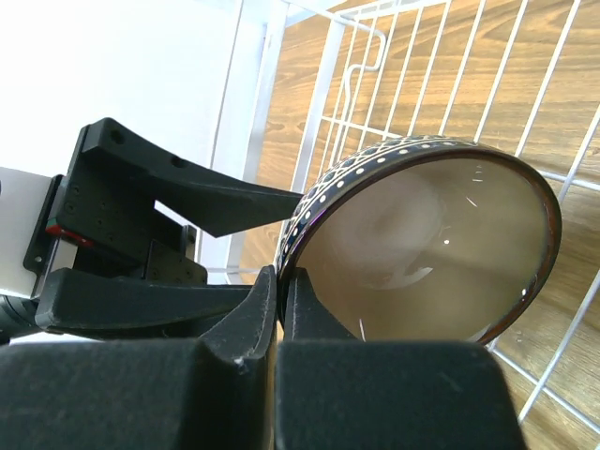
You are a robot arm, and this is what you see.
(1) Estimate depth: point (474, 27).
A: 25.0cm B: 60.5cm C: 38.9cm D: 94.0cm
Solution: A
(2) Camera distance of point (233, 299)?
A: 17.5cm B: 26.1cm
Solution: A
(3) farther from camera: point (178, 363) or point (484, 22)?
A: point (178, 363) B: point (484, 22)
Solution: B
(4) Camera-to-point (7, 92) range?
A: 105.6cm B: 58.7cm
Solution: B
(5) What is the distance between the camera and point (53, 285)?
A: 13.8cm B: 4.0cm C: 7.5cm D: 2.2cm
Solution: A
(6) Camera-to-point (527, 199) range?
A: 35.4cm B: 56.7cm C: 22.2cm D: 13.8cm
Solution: D
